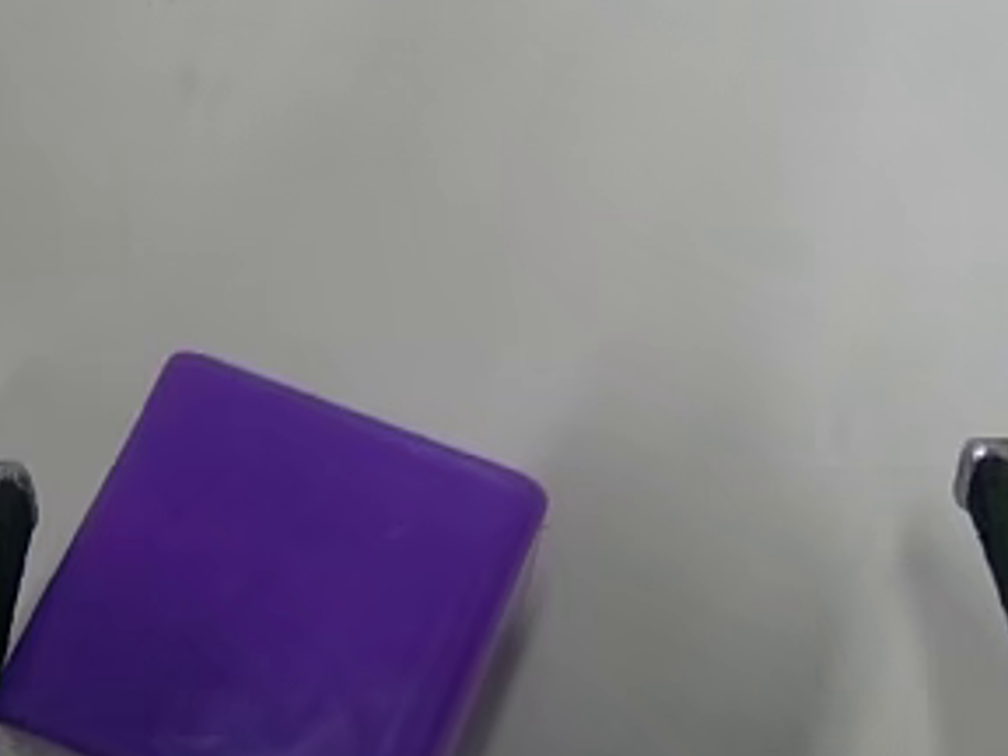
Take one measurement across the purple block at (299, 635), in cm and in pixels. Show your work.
Physical size ≈ 2.9 cm
Edge pixels: (78, 536), (481, 717)
Size in pixels = sqrt((481 - 78)^2 + (717 - 536)^2) = 442 px
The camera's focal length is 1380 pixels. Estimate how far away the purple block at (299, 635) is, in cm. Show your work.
Distance from the camera = focal length * physical size / size in pixels = 1380 * 2.9 / 442 = 9.1 cm
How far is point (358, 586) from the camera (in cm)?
8.9
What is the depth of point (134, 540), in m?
0.09
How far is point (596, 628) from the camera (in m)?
0.11
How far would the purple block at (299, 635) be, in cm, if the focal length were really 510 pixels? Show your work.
Distance from the camera = focal length * physical size / size in pixels = 510 * 2.9 / 442 = 3.3 cm
